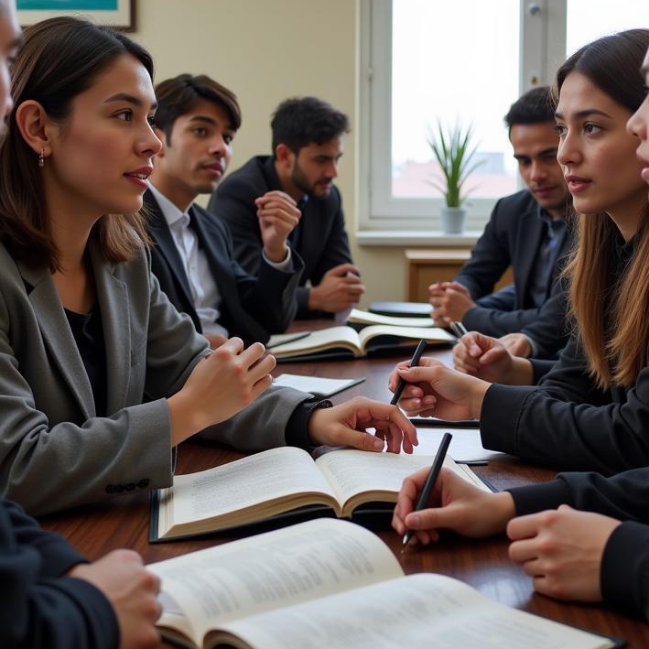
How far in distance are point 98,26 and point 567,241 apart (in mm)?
1654

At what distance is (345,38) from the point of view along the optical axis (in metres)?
4.77

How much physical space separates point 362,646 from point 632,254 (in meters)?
0.96

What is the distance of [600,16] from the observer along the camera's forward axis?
16.8 feet

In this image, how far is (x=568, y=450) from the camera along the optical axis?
1.42 metres

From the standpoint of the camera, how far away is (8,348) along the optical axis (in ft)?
4.36

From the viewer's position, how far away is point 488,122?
5169 millimetres

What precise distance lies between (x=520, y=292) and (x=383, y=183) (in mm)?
2145

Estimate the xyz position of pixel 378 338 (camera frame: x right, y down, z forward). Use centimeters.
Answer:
(14, 4, 257)

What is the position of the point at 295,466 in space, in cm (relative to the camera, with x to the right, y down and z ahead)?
(-4, 19, 132)

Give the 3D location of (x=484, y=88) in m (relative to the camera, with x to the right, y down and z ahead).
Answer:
(0.84, -1.25, 5.17)

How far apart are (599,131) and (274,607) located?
1.05m

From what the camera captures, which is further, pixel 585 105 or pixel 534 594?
pixel 585 105

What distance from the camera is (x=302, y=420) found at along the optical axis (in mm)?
1535

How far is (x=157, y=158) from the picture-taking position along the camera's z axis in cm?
294

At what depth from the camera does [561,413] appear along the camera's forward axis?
145 centimetres

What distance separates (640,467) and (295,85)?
146 inches

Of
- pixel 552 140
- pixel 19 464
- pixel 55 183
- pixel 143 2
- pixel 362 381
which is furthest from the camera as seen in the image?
pixel 143 2

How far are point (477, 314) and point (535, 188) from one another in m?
0.43

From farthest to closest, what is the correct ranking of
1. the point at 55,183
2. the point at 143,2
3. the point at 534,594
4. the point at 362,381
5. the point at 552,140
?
the point at 143,2 → the point at 552,140 → the point at 362,381 → the point at 55,183 → the point at 534,594

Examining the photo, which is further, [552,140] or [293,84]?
[293,84]

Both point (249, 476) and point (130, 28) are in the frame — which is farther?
point (130, 28)

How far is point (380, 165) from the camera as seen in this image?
521 cm
